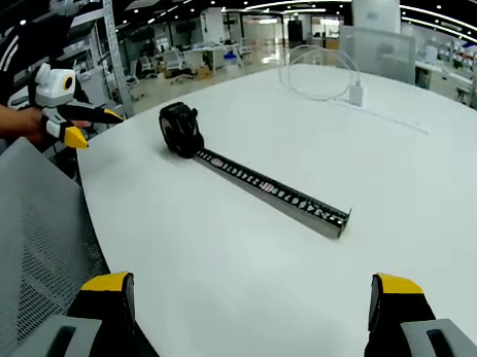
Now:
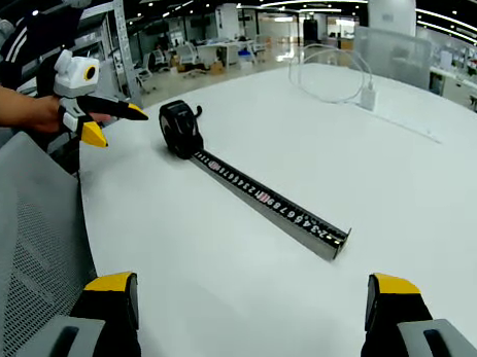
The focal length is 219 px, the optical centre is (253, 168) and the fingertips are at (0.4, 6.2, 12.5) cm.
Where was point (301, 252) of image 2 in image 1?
[305, 235]
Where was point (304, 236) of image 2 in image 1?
[309, 218]
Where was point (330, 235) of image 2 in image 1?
[333, 216]
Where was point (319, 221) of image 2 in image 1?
[322, 205]
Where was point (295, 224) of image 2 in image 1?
[299, 209]
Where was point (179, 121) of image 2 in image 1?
[181, 122]
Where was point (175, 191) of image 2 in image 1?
[177, 189]
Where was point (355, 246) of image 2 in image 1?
[357, 225]
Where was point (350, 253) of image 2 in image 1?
[353, 232]
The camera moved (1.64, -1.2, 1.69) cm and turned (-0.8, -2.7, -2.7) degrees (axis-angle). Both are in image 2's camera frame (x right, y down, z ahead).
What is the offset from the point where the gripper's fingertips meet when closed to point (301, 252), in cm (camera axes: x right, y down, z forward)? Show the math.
Match in image 1: (305, 235)
Lens distortion: too large to triangulate
Depth ≈ 18.8 cm
Right of the camera ≈ 4.4 cm
Down from the camera ≈ 7.8 cm
Offset = (right, down, depth) − fingertips = (4.4, 7.8, 18.8) − (0.4, 6.2, 12.5) = (4.0, 1.6, 6.3) cm
If I closed now, would that point be between the fingertips? no
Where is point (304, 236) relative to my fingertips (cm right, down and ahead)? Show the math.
Match in image 1: (309, 218)
Lens distortion: small
Without the rotation = (309, 218) rotated by (0.8, 2.7, 2.7) degrees = (318, 218)
Shift in y = 218 − 236 = -18 px
Pixels from centre = 218 − 168 = 50 px
Depth = (focal length × move down − pixels from centre × move ahead) / shift = (219 × (-1.2) − 50 × 1.69) / (-18) = (-262.8 − 84.5) / (-18) = -347.3 / (-18) = 19.3 cm
Right of the camera ≈ 4.8 cm
Down from the camera ≈ 6.3 cm
Offset = (right, down, depth) − fingertips = (4.8, 6.3, 19.3) − (0.4, 6.2, 12.5) = (4.4, 0.1, 6.8) cm
If I closed now, would that point be between the fingertips? no
